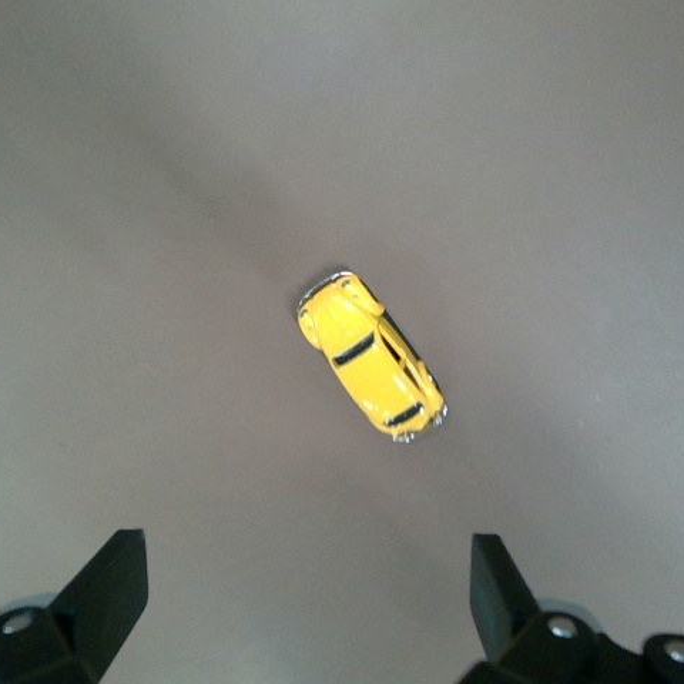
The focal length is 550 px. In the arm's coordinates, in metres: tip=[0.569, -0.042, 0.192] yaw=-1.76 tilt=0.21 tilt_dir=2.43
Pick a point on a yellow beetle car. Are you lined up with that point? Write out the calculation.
Yellow beetle car: pixel (374, 358)
Where the gripper would land: (356, 367)
Error right in the image ~ 0.010 m
Error up in the image ~ 0.006 m
Image right, in the arm's axes = (cos(yaw), sin(yaw)) = (cos(-1.76), sin(-1.76)) = (-0.188, -0.982)
Image up, in the arm's axes = (-sin(yaw), cos(yaw)) = (0.982, -0.188)
Move = error right * image right + error up * image up = 0.010 * (-0.188, -0.982) + 0.006 * (0.982, -0.188) = (0.004, -0.011) m
New position = tip + move = (0.569, -0.042) + (0.004, -0.011) = (0.573, -0.053) m
Length of the move = sqrt(0.004**2 + (-0.011)**2) = 0.012 m
Lined up (within 0.02 m)? 0.012 < 0.02, so yes
